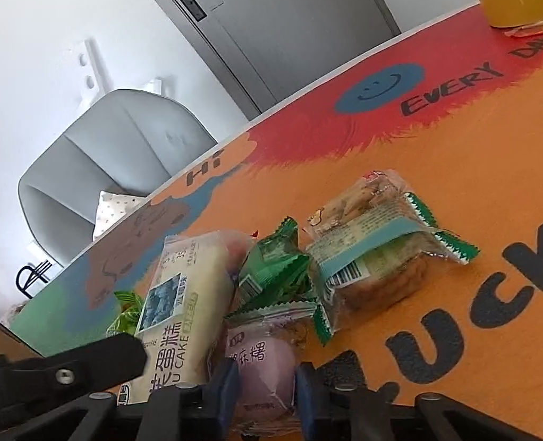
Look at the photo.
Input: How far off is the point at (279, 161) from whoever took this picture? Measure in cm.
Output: Around 35.5cm
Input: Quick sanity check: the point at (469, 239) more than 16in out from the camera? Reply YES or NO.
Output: NO
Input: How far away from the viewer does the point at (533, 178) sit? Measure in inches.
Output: Around 6.8in
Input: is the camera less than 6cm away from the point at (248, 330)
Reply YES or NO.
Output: NO
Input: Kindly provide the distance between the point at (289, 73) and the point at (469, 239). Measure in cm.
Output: Around 180.3cm
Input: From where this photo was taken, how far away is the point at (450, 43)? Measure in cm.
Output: Around 35.3cm
